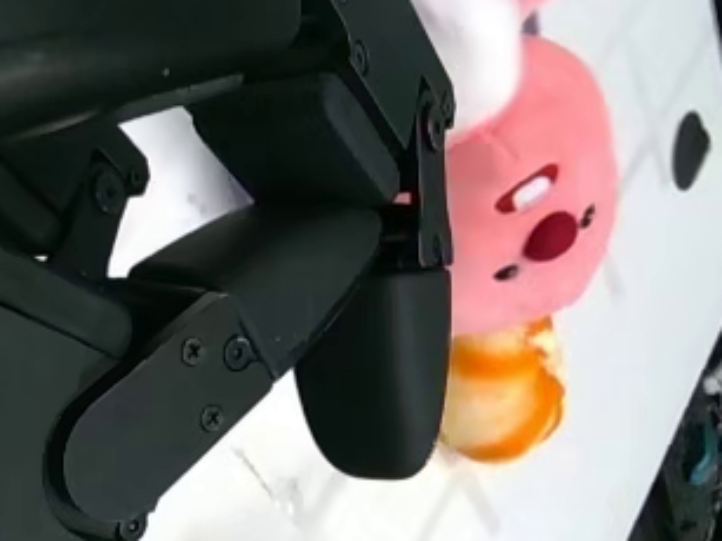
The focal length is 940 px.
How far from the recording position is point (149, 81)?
3.03 inches

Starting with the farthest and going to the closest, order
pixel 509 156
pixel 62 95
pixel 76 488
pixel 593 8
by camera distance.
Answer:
pixel 593 8
pixel 509 156
pixel 76 488
pixel 62 95

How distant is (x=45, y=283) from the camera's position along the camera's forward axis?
9.5cm

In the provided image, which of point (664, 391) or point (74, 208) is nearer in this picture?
point (74, 208)

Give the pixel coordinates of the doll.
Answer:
[539, 179]

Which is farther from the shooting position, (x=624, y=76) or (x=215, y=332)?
(x=624, y=76)

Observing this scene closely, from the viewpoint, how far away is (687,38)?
69.9cm

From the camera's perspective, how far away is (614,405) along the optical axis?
2.306 ft

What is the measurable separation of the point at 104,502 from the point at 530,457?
0.537 meters

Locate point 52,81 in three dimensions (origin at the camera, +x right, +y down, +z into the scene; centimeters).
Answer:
(-2.3, -1.4, 6.9)

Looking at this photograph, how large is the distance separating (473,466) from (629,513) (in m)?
0.267

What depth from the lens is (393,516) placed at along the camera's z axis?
1.624 feet

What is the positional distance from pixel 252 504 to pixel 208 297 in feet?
1.025

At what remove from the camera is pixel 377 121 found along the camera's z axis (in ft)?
0.451

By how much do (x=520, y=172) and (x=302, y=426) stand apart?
0.542 ft

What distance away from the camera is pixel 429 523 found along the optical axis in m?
0.523

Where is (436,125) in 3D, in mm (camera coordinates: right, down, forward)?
(12, -23, 151)

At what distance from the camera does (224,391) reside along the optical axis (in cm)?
11.2
